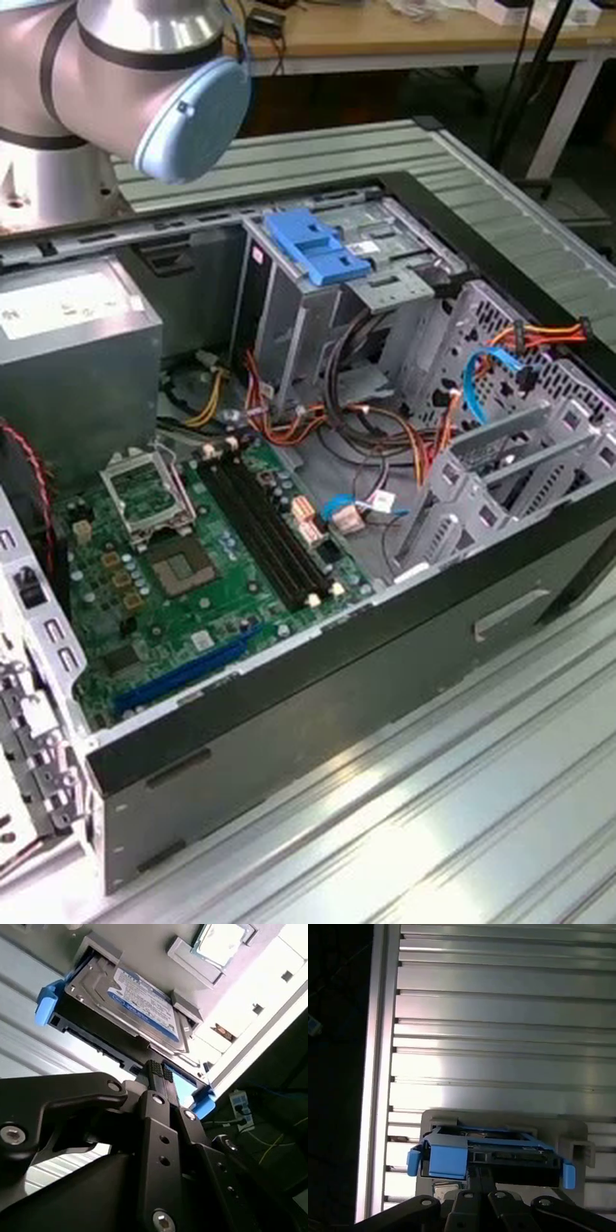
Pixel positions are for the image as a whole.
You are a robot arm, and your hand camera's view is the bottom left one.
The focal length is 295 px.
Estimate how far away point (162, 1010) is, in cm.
23.6
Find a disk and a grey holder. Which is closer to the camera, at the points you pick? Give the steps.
Disk: at (138, 994), depth ≈ 22.6 cm
Grey holder: at (186, 957), depth ≈ 26.8 cm
Comparison: 22.6 < 26.8
Closer: disk
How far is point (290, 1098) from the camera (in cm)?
130.2
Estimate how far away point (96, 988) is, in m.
0.179
